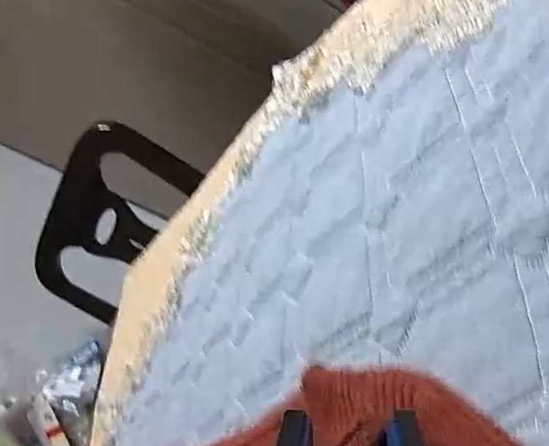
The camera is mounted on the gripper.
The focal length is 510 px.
how far away is pixel (x=293, y=132) from the camera in this shot
Tell me briefly.
Answer: About 37.5 cm from the camera.
Tell me the depth offset from pixel (x=486, y=158) to pixel (x=159, y=127). Tell me briefly.
Answer: 99.9 cm.
How far does pixel (x=486, y=158) sit from pixel (x=41, y=47)? Answer in a sentence.
Answer: It comes to 111.6 cm.
